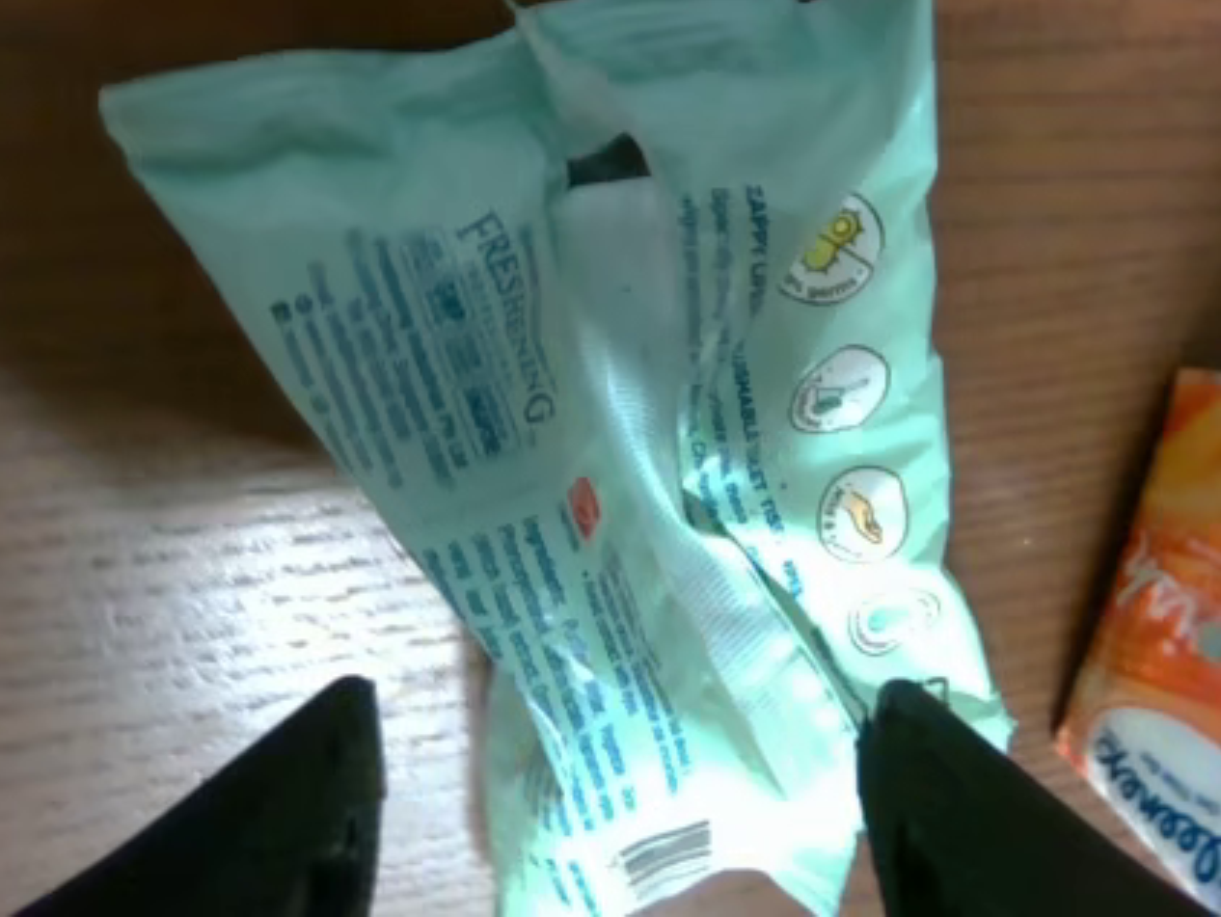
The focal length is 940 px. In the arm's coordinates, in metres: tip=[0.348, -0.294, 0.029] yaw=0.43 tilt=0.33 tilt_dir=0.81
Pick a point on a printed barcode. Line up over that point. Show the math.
Printed barcode: at (661, 860)
Where the gripper would land: (582, 682)
Error right in the picture: about 0.009 m
Error up in the picture: about -0.027 m
Picture right, in the arm's axes = (cos(yaw), sin(yaw)) = (cos(0.43), sin(0.43)) = (0.909, 0.417)
Picture up, in the arm's axes = (-sin(yaw), cos(yaw)) = (-0.417, 0.909)
Move = error right * picture right + error up * picture up = 0.009 * (0.909, 0.417) + (-0.027) * (-0.417, 0.909) = (0.019, -0.021) m
Goal = tip + move = (0.348, -0.294) + (0.019, -0.021) = (0.367, -0.315) m
Length of the move = sqrt(0.019^2 + (-0.021)^2) = 0.028 m
Lined up before moving (within 0.02 m)? 0.028 >= 0.02, so no
